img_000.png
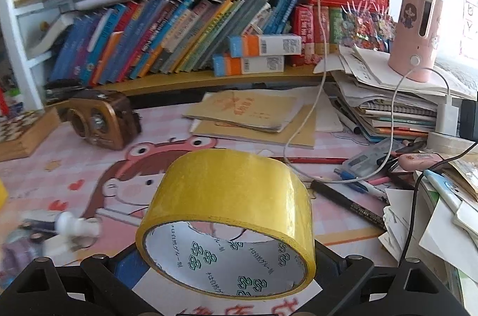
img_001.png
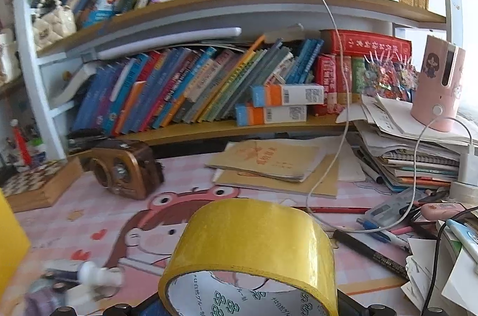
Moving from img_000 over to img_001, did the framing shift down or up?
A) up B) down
A) up
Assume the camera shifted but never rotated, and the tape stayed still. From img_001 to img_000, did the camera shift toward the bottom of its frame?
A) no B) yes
B) yes
